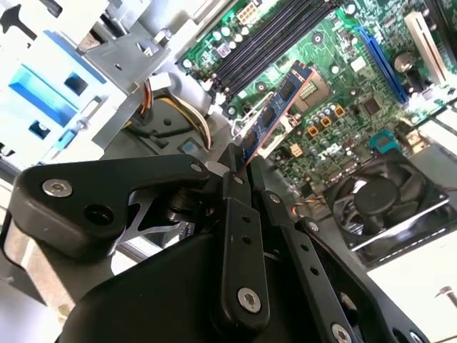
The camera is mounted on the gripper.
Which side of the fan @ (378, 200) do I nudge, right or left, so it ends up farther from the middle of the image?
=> left
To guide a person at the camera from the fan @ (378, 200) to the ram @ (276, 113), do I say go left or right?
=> left
